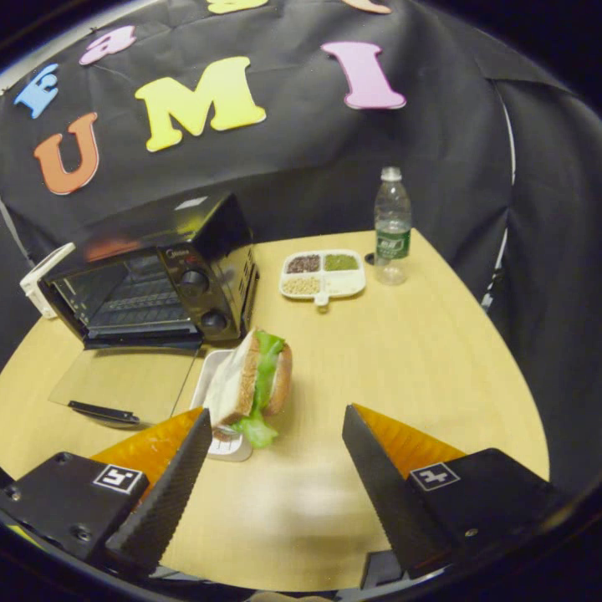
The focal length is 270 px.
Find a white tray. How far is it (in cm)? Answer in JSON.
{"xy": [344, 281], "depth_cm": 46.3}
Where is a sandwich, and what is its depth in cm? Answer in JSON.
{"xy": [247, 394], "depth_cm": 19.8}
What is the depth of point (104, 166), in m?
0.64
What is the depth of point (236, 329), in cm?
38.7
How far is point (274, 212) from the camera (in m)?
0.71
